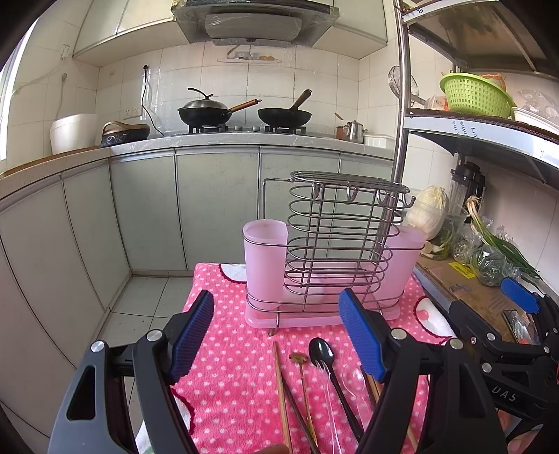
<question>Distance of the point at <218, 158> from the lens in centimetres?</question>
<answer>Approximately 90.6 centimetres.</answer>
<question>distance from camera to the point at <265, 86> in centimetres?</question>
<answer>Approximately 124.4 centimetres.</answer>
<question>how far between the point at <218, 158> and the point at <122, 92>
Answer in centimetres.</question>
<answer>Approximately 118.7 centimetres.</answer>
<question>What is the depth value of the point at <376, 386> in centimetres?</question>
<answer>Approximately 22.1 centimetres.</answer>
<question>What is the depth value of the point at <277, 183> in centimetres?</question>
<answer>Approximately 100.4 centimetres.</answer>
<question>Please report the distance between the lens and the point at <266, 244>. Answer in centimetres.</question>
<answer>Approximately 25.9 centimetres.</answer>
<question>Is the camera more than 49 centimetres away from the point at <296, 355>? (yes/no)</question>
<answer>No.</answer>
